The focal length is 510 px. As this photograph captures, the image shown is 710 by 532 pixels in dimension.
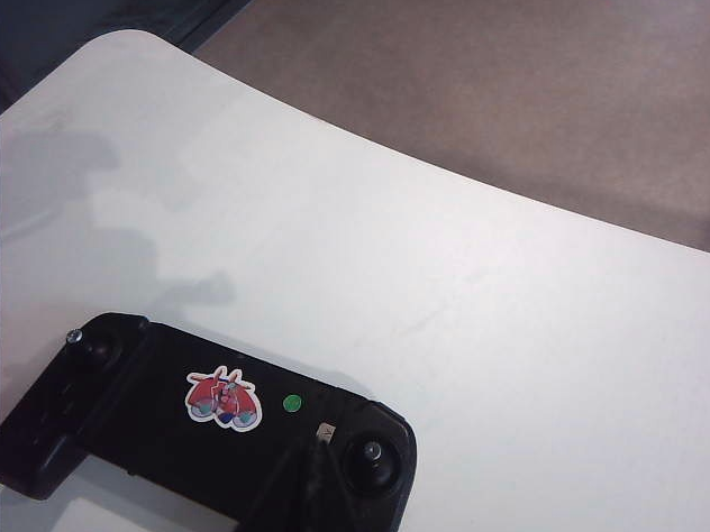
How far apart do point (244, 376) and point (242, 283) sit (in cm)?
8.1

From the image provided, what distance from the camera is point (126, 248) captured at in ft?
1.25

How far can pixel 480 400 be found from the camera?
303 mm

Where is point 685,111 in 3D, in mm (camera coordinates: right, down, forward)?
(772, -360, 1186)

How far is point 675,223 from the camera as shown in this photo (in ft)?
3.48

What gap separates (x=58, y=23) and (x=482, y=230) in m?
1.28

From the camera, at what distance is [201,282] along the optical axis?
0.36 metres

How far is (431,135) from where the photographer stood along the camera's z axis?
122.2 cm

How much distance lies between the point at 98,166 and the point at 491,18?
128.2 cm

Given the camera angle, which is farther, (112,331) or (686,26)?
(686,26)

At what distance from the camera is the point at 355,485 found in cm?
24.8

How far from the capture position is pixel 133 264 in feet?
1.22

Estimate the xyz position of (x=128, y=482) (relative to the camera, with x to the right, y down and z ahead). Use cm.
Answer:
(-13.1, 12.5, 29.9)

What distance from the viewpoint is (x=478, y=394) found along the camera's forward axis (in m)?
0.30

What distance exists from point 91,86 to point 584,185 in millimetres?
988

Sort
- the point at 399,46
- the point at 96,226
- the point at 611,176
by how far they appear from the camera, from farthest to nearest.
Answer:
the point at 399,46
the point at 611,176
the point at 96,226

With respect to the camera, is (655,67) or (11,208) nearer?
(11,208)

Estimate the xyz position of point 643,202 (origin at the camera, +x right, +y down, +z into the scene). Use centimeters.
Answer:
(61.5, -13.6, 108.9)

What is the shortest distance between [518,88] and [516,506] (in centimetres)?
118.8

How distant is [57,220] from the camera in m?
0.40

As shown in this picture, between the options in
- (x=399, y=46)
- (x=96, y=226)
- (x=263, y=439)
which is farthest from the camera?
(x=399, y=46)

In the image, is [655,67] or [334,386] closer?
[334,386]

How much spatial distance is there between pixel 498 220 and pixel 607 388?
13.0 centimetres
